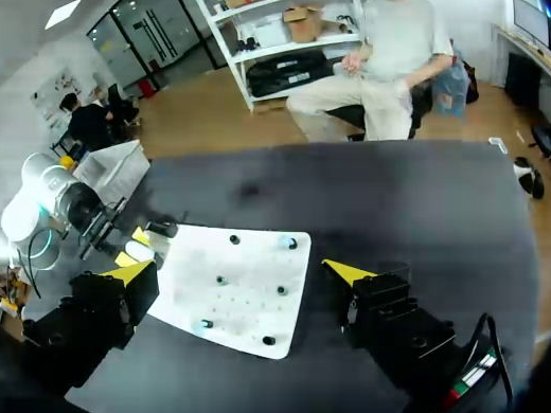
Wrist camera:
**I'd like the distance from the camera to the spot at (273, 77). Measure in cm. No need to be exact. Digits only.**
171

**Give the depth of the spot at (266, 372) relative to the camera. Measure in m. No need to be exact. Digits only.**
0.20

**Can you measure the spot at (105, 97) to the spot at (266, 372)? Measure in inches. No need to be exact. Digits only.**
190

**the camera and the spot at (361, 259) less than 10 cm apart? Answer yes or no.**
no

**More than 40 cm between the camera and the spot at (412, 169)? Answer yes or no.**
no

